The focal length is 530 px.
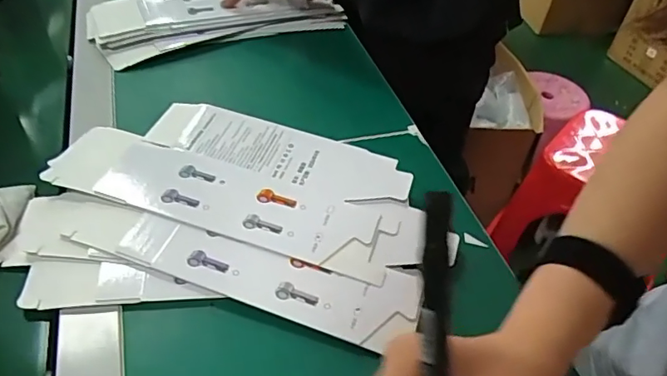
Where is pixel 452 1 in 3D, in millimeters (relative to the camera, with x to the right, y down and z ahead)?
(141, -222, 627)

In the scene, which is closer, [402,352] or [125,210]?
[402,352]

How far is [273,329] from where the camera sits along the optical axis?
1.223ft

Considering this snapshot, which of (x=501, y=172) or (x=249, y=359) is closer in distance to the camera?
(x=249, y=359)

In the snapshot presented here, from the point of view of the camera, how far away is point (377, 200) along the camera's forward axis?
0.449 m

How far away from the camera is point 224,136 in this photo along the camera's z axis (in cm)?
48.2

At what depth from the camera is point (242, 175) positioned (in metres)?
0.452

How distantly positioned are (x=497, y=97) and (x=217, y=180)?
1.215 metres

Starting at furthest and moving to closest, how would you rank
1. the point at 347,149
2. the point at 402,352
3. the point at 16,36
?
the point at 16,36
the point at 347,149
the point at 402,352

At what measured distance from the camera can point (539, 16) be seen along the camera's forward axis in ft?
6.971

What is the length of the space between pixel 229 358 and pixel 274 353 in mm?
33

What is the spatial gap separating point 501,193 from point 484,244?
0.937 meters

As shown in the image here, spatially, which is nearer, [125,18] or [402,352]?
[402,352]

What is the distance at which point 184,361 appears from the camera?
376mm

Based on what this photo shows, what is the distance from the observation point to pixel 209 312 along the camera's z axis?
0.379m

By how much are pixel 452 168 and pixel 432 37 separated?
13.22 inches

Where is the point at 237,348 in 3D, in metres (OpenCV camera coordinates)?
(-0.069, 0.115, 0.376)

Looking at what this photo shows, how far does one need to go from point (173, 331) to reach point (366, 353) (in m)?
0.139

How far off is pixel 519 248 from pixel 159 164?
89.3cm

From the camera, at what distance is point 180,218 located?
0.416 metres

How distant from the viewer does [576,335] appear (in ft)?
0.932

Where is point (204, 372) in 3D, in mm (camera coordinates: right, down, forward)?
(-92, 131, 375)

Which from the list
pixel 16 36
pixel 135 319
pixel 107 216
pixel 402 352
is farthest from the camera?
pixel 16 36
